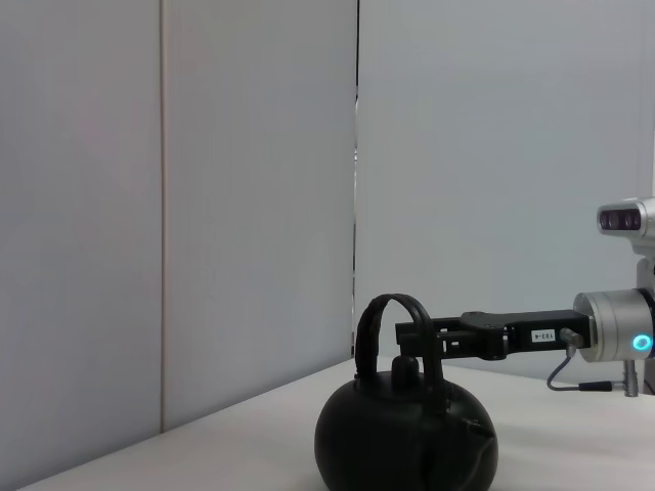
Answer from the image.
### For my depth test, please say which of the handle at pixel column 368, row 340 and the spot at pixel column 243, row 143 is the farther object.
spot at pixel column 243, row 143

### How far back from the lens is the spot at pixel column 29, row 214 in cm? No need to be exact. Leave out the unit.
48

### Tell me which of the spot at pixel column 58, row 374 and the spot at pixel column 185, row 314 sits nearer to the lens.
spot at pixel column 58, row 374

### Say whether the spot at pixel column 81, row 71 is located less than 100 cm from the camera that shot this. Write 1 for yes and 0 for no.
1

